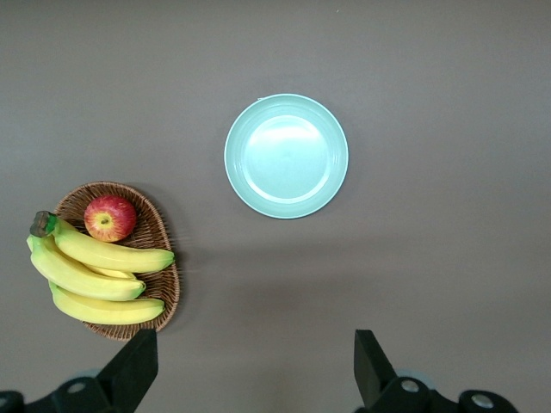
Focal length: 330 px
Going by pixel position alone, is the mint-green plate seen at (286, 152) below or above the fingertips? Above
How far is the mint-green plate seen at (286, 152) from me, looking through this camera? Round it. 55 centimeters
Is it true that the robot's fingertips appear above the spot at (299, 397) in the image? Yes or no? Yes
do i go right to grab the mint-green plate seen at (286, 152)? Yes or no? Yes
